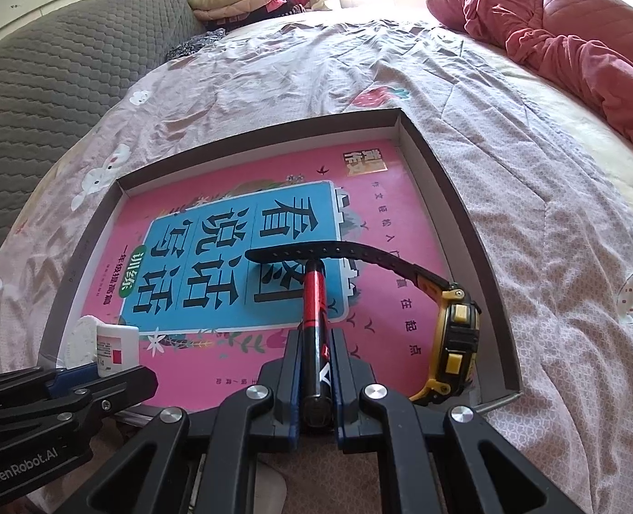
Operator: Depth to the lighter at (316, 311), please.
Robot: ~12.0 cm
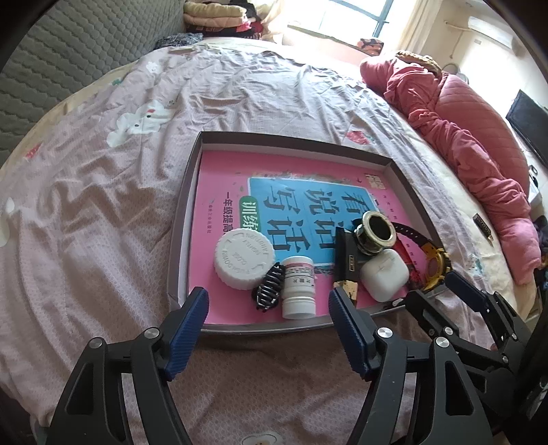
Operator: Depth to the pill bottle at (298, 288), please.
Robot: ~15.3 cm
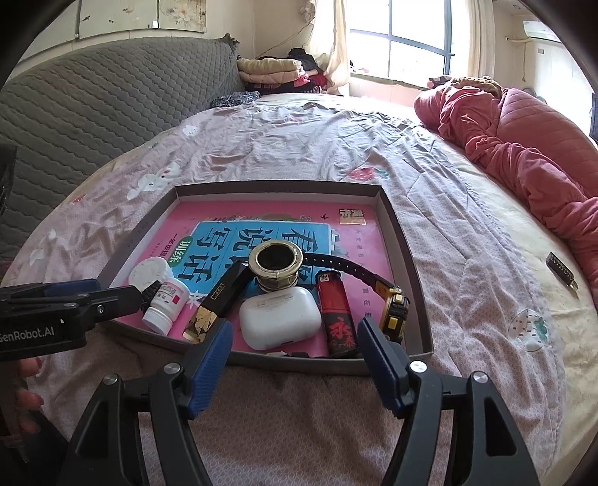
Operator: Depth to the spot at pixel (99, 230), please.
Robot: ~28.1 cm
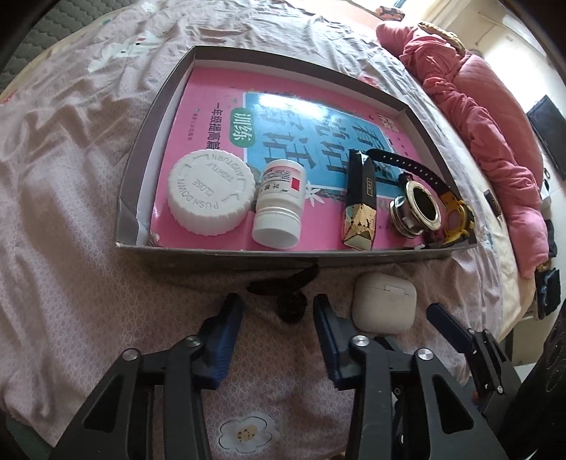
Operator: Depth to the white cap at (211, 191), please.
Robot: ~10.8 cm
